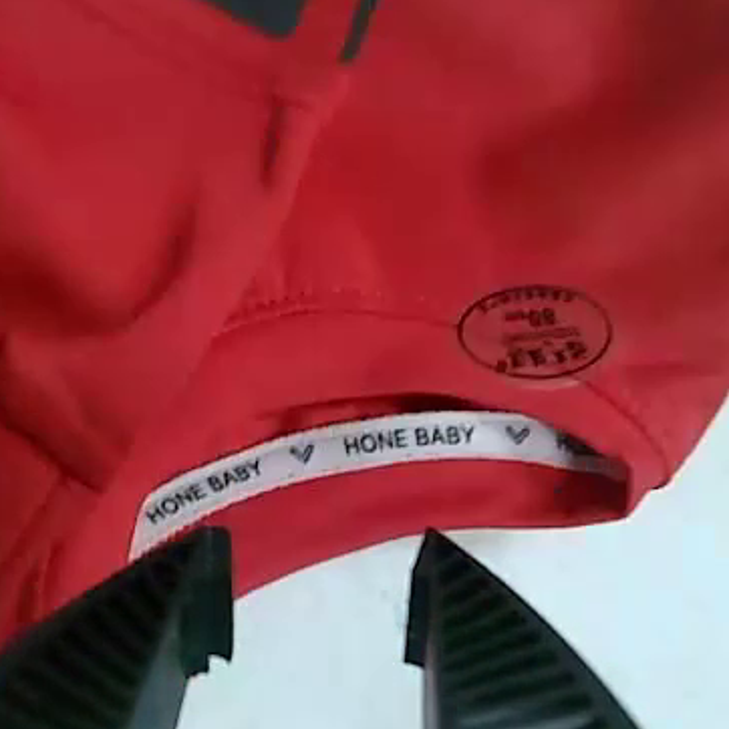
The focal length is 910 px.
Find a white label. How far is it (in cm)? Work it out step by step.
Position in the image: (391, 440)
Edge pixels: (143, 507), (564, 435)
Size in the image = √((564 - 143)² + (507 - 435)²) = 427 px
Real size ≈ 9.1 cm
Distance = focal length × real size / size in the image = 910 × 9.1 / 427 = 19.4 cm
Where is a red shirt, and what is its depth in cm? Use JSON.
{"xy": [611, 127], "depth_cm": 20.1}
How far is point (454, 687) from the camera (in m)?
0.10
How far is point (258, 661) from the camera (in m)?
0.19
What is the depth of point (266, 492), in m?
0.18
